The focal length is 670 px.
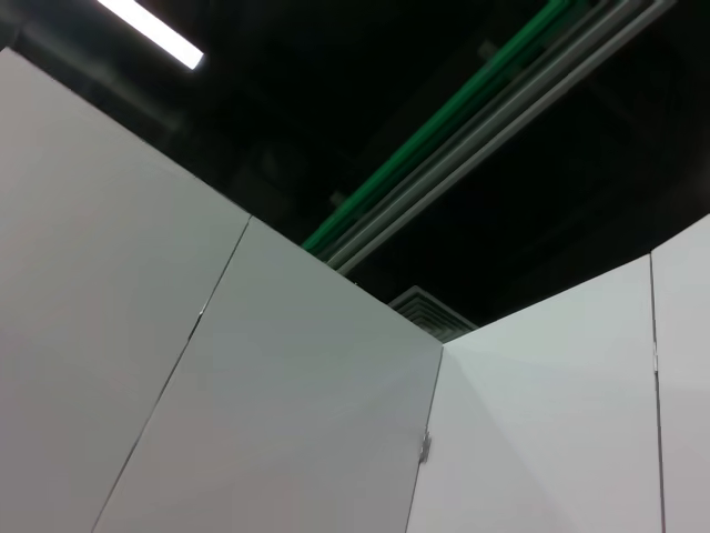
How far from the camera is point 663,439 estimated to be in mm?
711

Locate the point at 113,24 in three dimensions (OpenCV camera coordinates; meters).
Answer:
(-0.956, -0.937, 2.611)

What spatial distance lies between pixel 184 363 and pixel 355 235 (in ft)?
6.44

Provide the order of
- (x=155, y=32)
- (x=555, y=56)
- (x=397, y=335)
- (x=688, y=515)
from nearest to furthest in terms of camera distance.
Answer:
1. (x=688, y=515)
2. (x=397, y=335)
3. (x=555, y=56)
4. (x=155, y=32)

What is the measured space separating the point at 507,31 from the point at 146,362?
6.221 feet

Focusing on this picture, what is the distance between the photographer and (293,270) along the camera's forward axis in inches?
39.48

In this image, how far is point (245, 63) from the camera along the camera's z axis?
2615 mm

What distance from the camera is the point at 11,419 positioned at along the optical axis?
71.0 centimetres

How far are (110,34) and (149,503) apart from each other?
2340 mm

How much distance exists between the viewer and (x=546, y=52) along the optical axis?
2.07 metres

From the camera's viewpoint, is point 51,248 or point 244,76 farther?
point 244,76

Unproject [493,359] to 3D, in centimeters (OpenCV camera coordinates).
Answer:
(20.0, 13.9, 102.7)

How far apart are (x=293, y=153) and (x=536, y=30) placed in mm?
1171

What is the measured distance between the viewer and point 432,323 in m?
3.23

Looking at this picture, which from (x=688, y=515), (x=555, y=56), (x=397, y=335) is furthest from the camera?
(x=555, y=56)

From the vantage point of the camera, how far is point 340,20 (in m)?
2.41

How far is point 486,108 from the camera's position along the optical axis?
2.25 meters

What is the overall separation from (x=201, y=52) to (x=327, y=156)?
2.075ft

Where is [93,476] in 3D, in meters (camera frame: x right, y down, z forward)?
(-0.292, 0.227, 0.738)

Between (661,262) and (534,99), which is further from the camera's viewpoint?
(534,99)

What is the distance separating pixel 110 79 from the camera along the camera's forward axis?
2778mm

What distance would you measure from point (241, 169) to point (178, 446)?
7.538ft

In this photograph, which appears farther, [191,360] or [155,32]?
[155,32]
